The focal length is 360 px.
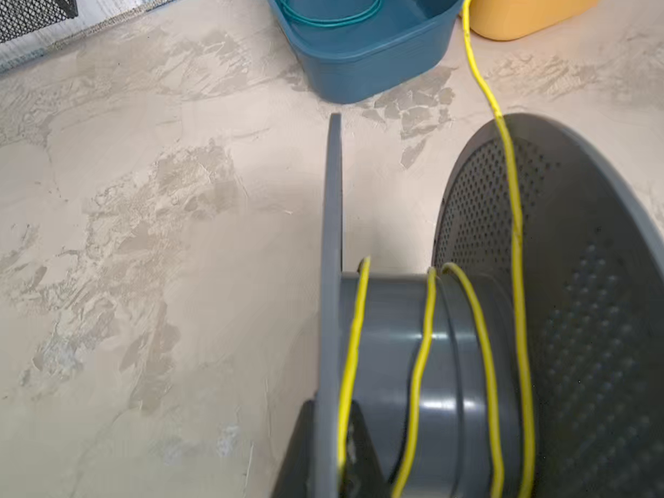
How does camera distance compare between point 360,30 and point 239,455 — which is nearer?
point 239,455

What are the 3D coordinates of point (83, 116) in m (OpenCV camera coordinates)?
(-0.267, -0.134, 0.382)

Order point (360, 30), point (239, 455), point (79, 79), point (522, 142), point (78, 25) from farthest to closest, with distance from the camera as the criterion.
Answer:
point (78, 25)
point (79, 79)
point (360, 30)
point (239, 455)
point (522, 142)

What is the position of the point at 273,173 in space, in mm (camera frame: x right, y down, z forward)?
(-54, -65, 325)

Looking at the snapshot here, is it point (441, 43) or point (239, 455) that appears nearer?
point (239, 455)

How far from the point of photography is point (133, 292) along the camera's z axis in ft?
0.991

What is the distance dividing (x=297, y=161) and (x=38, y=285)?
0.795ft

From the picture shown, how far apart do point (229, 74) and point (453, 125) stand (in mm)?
237

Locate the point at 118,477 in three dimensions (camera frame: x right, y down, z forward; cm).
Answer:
(-14.2, 14.1, 25.6)

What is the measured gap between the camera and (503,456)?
0.372 ft

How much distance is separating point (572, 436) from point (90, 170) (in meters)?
0.413

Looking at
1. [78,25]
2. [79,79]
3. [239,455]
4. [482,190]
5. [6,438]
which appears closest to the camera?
[482,190]

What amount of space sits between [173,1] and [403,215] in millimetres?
424

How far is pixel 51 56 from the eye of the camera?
0.427m

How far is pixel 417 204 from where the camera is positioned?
0.972 ft

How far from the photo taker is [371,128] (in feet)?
1.079

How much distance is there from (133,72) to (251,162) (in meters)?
0.198

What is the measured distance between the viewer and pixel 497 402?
114mm

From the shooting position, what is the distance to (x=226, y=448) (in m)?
0.253

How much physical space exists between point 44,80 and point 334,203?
49.5cm

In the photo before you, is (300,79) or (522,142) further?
(300,79)

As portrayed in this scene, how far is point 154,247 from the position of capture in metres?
0.314

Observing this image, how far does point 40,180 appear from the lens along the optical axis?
0.358 metres
